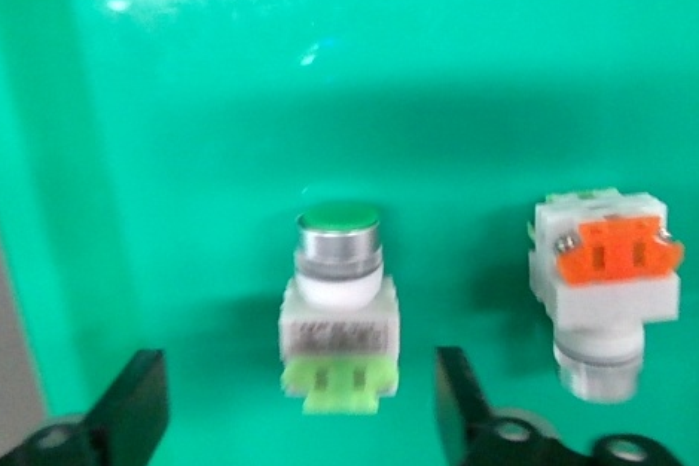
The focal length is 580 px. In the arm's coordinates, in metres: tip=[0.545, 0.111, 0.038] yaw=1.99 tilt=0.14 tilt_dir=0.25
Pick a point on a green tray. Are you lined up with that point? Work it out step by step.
Green tray: at (216, 29)
Spot straight below the gripper: (306, 363)
Gap right in the image ≈ -0.028 m
Gap up in the image ≈ 0.102 m
Image right, in the arm's axes = (cos(yaw), sin(yaw)) = (cos(1.99), sin(1.99)) = (-0.407, 0.913)
Image up, in the arm's axes = (-sin(yaw), cos(yaw)) = (-0.913, -0.407)
Move = gap right * image right + gap up * image up = -0.028 * (-0.407, 0.913) + 0.102 * (-0.913, -0.407) = (-0.082, -0.067) m
New position = tip + move = (0.545, 0.111) + (-0.082, -0.067) = (0.463, 0.044) m
Length of the move = sqrt((-0.082)^2 + (-0.067)^2) = 0.106 m
Lined up (within 0.02 m)? 0.106 >= 0.02, so no
